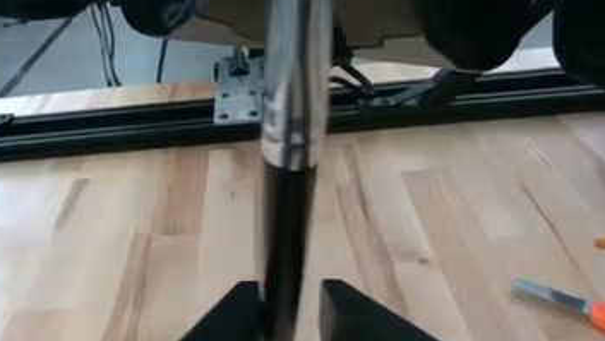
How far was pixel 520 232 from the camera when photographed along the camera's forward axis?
1.427 feet

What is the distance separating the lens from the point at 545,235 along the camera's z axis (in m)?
0.430

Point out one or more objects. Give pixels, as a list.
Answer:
- thin brush [287,148]

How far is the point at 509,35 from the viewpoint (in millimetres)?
101

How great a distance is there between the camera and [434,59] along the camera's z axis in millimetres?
101

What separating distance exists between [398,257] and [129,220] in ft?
0.742

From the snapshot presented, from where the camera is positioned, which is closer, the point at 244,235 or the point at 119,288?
the point at 119,288

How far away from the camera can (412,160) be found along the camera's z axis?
53.0cm

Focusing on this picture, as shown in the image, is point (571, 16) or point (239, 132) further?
point (239, 132)

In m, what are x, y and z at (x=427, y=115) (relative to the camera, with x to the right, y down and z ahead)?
(0.124, -0.055, 0.584)

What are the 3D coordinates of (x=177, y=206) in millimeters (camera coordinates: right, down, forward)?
(-111, 32, 481)

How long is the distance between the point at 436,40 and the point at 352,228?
35.9 centimetres

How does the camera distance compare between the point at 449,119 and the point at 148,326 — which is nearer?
the point at 148,326

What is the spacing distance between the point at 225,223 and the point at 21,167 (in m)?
0.252

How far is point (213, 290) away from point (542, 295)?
0.718 feet

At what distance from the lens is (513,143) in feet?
1.800

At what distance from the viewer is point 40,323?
0.365 m

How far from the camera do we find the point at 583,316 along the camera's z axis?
361 millimetres
